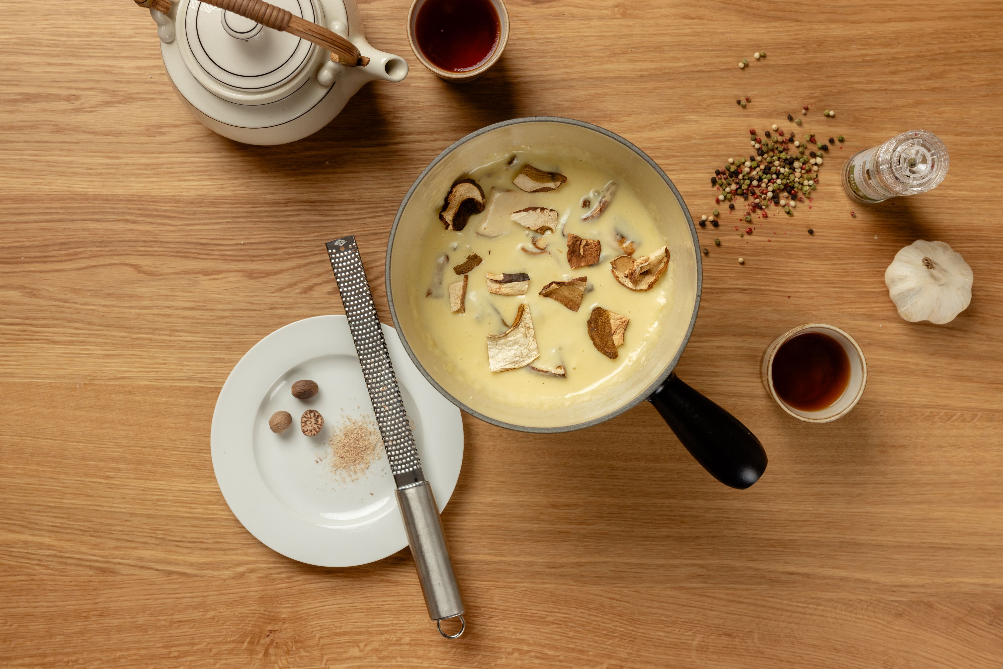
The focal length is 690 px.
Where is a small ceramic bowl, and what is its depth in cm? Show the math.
Pixel: (851, 385)
Opposite edges: (762, 358), (866, 384)
Size in the image = √((866 − 762)² + (384 − 358)²) = 107 px
True size ≈ 8.2 cm
Distance from the camera = focal length × true size ÷ size in the image = 690 × 8.2 ÷ 107 = 52.9 cm
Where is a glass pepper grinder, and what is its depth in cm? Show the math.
Pixel: (896, 168)
Opposite edges: (843, 186), (946, 152)
Size in the image = √((946 − 843)² + (186 − 152)²) = 108 px
True size ≈ 8.3 cm
Distance from the camera = focal length × true size ÷ size in the image = 690 × 8.3 ÷ 108 = 53.0 cm
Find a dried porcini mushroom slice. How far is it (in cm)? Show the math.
Pixel: (514, 344)
Opposite edges: (496, 371), (529, 308)
Size in the image = √((529 − 496)² + (371 − 308)²) = 71 px
True size ≈ 5.2 cm
Distance from the camera = focal length × true size ÷ size in the image = 690 × 5.2 ÷ 71 = 50.5 cm
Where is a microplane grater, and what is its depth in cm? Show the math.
Pixel: (396, 439)
Opposite edges: (342, 238), (453, 638)
Size in the image = √((453 − 342)² + (638 − 238)²) = 415 px
True size ≈ 32.6 cm
Distance from the camera = focal length × true size ÷ size in the image = 690 × 32.6 ÷ 415 = 54.2 cm
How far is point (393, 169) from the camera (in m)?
0.559
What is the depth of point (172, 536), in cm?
57.9
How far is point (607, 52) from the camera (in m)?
0.556
